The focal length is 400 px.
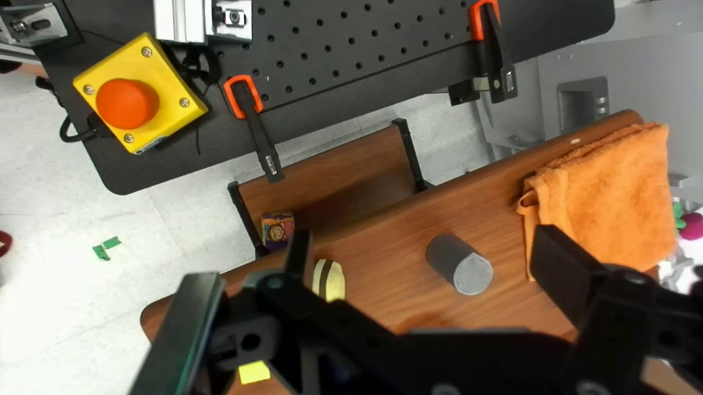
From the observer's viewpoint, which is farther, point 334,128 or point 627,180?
point 334,128

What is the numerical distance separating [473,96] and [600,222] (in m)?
0.205

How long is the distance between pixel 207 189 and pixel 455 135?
2.426 ft

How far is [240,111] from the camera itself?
40.4 centimetres

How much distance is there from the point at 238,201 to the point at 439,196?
761 mm

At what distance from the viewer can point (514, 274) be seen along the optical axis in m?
0.486

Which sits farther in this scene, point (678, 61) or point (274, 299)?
point (678, 61)

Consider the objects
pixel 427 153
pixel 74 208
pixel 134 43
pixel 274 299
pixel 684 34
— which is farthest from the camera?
pixel 427 153

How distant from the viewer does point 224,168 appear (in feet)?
3.577

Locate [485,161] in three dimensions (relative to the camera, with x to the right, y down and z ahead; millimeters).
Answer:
(418, -121, 1277)

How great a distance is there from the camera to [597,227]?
46.4 cm

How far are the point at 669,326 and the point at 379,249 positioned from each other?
330mm

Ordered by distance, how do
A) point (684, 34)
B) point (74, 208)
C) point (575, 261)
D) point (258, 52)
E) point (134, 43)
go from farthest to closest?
point (74, 208) > point (684, 34) > point (258, 52) > point (134, 43) > point (575, 261)

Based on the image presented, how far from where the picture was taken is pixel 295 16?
1.299 feet

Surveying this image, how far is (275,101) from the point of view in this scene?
413 millimetres

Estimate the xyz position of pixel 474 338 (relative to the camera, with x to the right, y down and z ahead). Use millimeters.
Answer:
(29, 33, 95)

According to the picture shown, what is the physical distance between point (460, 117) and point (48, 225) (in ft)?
3.812

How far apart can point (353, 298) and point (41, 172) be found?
3.136ft

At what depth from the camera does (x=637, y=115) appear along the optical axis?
459 millimetres

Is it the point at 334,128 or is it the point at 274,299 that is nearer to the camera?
the point at 274,299

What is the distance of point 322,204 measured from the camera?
3.708 ft

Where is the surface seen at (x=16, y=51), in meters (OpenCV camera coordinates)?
(-0.302, -0.133, 0.362)

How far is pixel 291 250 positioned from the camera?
136 millimetres
